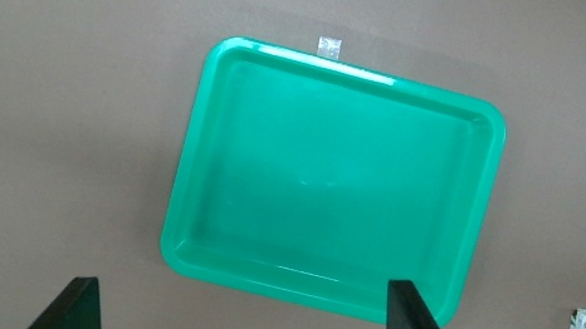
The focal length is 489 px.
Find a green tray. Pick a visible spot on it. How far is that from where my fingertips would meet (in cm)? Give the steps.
Where the fingertips would meet: pixel (244, 290), depth ≈ 16.4 cm
Green tray: pixel (334, 177), depth ≈ 55.1 cm
Ahead = object depth − fingertip depth = 55.1 − 16.4 = 38.7 cm
Right of the fingertips ≈ 7.8 cm
Down from the fingertips ≈ 1.9 cm
Total distance = √(ahead² + right² + down²) = √(38.7² + 7.8² + 1.9²) = 39.5 cm
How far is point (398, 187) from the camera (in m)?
0.55
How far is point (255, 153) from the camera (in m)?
0.55
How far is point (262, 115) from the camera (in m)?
0.55
